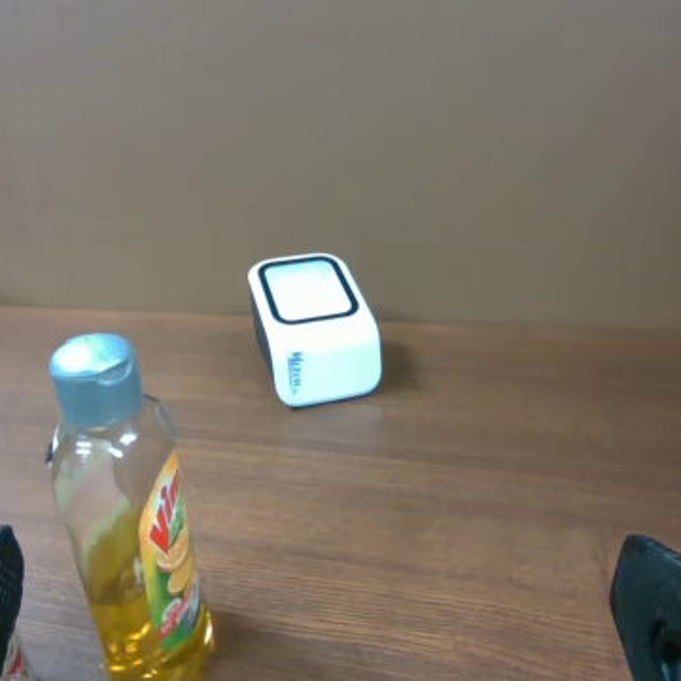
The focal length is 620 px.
To line up with the bottle, the gripper must shift left.
The approach-axis offset between the TCP and the white barcode scanner is 14.5 inches.
Ignoring sideways offset, the bottle is ahead of the fingertips along the gripper's pointing direction by 4.5 inches.
